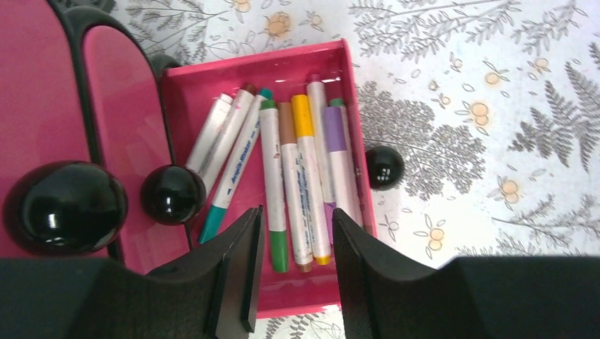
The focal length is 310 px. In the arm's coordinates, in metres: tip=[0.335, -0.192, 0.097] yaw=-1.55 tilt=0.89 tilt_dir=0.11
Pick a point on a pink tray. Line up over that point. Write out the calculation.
Pink tray: pixel (212, 92)
Where the gripper would land: (309, 200)
Offset right in the image ~ -0.074 m
Offset up in the image ~ 0.081 m
Image right, in the arm's axes = (cos(yaw), sin(yaw)) = (cos(-1.55), sin(-1.55)) = (0.021, -1.000)
Image up, in the arm's axes = (-sin(yaw), cos(yaw)) = (1.000, 0.021)
Move = offset right * image right + offset up * image up = -0.074 * (0.021, -1.000) + 0.081 * (1.000, 0.021) = (0.079, 0.076) m
New position = tip + move = (0.335, -0.192) + (0.079, 0.076) = (0.414, -0.116) m
Length of the move = sqrt(0.079**2 + 0.076**2) = 0.110 m
Lined up before the move (within 0.02 m)? 0.110 >= 0.02, so no
